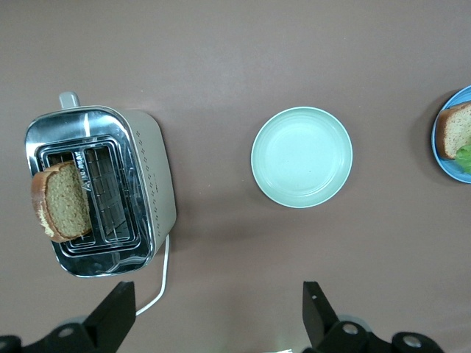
With fingers that open to 0.11 m, is the blue plate located at (302, 150) narrow enough for the gripper to close around it?

no

Is the toaster to the left or right of the blue plate located at (302, 150) in the image?

left

Would you say the toaster is closer to the viewer than the blue plate located at (302, 150), or farther from the viewer?

closer

